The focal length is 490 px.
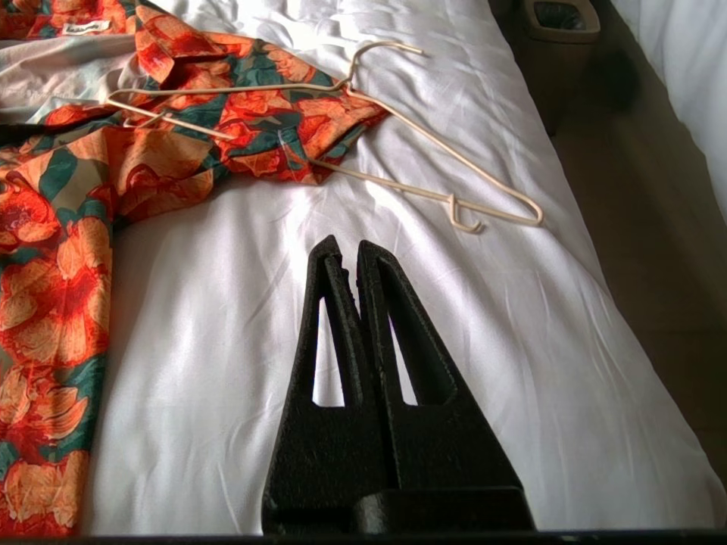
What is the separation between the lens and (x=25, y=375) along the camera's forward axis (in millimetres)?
272

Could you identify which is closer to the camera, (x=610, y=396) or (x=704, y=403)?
(x=610, y=396)

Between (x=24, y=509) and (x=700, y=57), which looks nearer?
(x=24, y=509)

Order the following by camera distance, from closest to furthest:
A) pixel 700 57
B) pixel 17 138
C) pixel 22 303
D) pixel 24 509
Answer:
pixel 24 509
pixel 22 303
pixel 17 138
pixel 700 57

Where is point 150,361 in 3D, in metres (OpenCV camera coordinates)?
(-0.132, 0.055, 0.289)

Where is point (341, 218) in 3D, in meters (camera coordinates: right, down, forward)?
(-0.018, -0.041, 0.371)

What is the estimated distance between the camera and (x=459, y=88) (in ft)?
1.617

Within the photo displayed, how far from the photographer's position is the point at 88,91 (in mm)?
469

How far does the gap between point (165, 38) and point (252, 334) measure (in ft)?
1.207

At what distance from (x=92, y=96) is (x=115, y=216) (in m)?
0.207

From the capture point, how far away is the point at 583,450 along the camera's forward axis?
290 millimetres

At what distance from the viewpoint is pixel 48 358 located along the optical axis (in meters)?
0.278

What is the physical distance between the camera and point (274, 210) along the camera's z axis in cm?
37.7

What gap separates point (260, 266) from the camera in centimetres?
34.1

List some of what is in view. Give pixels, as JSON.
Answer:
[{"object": "hanger", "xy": [422, 144]}]

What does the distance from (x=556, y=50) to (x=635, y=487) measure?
1.206 meters

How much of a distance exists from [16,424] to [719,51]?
1.142 m

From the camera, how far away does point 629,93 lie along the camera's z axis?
4.693ft
